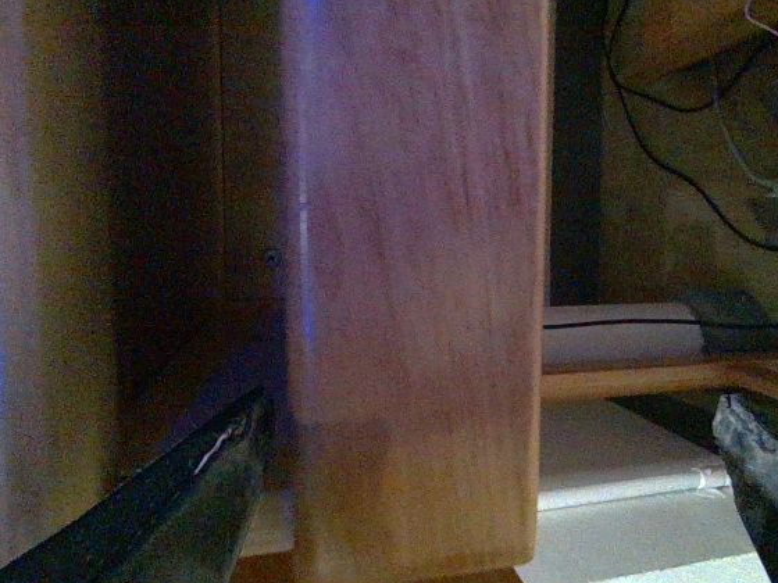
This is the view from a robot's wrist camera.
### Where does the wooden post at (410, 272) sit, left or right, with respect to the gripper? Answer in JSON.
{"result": "left"}

